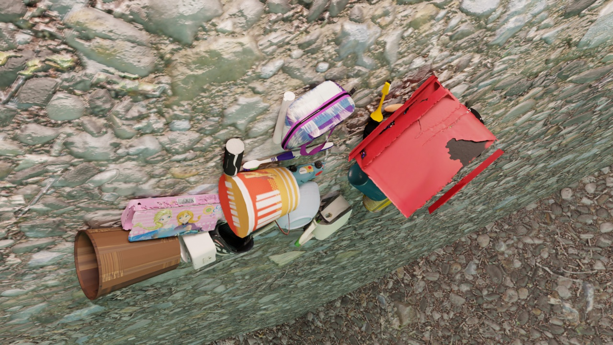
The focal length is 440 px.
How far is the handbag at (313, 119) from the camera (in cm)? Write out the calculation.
Edges: (281, 144), (353, 100)
Real size ≈ 14.3 cm
Apparent size = sqrt((353 - 281)^2 + (144 - 100)^2) = 84 px
Depth = focal length * real size / apparent size = 440 * 14.3 / 84 = 74.9 cm
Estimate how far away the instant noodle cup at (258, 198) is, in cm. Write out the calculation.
Edges: (218, 198), (299, 198)
Real size ≈ 15.8 cm
Apparent size = 299 - 218 = 81 px
Depth = focal length * real size / apparent size = 440 * 15.8 / 81 = 85.8 cm
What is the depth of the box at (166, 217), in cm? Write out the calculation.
Edges: (121, 222), (221, 209)
Real size ≈ 20.1 cm
Apparent size = sqrt((221 - 121)^2 + (222 - 209)^2) = 101 px
Depth = focal length * real size / apparent size = 440 * 20.1 / 101 = 87.6 cm
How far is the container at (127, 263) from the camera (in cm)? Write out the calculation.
Edges: (76, 275), (177, 237)
Real size ≈ 21.3 cm
Apparent size = sqrt((177 - 76)^2 + (275 - 237)^2) = 108 px
Depth = focal length * real size / apparent size = 440 * 21.3 / 108 = 86.8 cm
